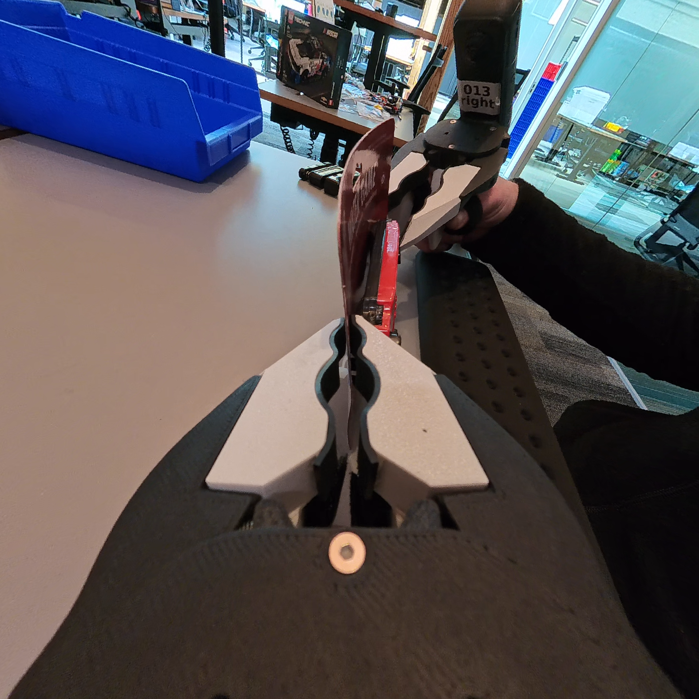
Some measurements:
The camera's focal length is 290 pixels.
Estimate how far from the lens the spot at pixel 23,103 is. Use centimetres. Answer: About 33.3 cm.
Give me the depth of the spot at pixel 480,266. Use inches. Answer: About 14.8 in.
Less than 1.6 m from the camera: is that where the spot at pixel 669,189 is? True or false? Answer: False.
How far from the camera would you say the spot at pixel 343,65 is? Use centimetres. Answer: About 129.6 cm.
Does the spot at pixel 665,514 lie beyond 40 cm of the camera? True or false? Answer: False.
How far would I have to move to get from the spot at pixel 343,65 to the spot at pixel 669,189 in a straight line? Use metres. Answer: About 4.511 m.
